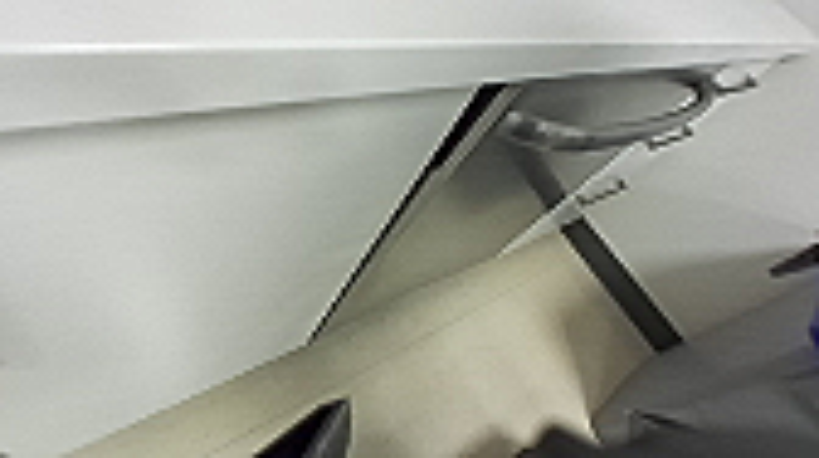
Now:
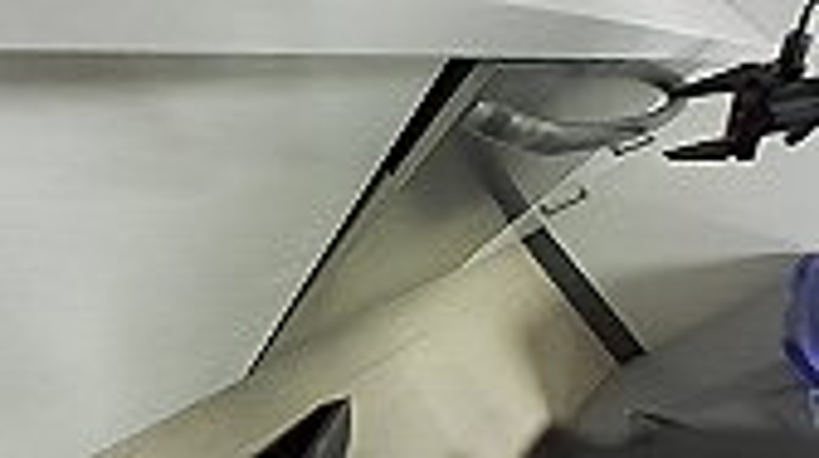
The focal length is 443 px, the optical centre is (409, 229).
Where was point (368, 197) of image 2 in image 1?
[417, 188]
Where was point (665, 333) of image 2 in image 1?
[704, 322]
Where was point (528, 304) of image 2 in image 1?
[566, 291]
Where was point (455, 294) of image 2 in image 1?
[494, 279]
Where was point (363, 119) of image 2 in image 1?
[416, 129]
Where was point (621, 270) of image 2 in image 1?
[660, 259]
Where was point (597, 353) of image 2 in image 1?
[633, 338]
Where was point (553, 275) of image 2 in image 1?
[591, 263]
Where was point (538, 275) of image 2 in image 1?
[577, 263]
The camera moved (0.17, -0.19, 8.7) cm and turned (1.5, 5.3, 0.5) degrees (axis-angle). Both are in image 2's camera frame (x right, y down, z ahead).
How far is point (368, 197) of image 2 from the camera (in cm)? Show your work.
Match in image 1: (417, 188)
Lens distortion: small
Corrected for the turn = (417, 188) rotated by (-1.5, -5.3, -0.5) degrees = (376, 200)
Parallax in x = 376 - 368 = 8 px, too small to triangulate
Depth by eye: about 42.5 cm
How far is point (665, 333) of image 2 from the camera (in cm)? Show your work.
Match in image 1: (704, 322)
Lens distortion: small
Corrected for the turn = (704, 322) rotated by (-1.5, -5.3, -0.5) degrees = (650, 326)
Parallax in x = 650 - 665 = -15 px
Pixels from centre = 650 - 409 = 241 px
Depth = (focal length * move right - pixels from centre * move ahead) / parallax = (443 * 0.17 - 241 * 8.7) / (-15) = (75.31 - 2096.7) / (-15) = -2021.39 / (-15) = 134.8 cm
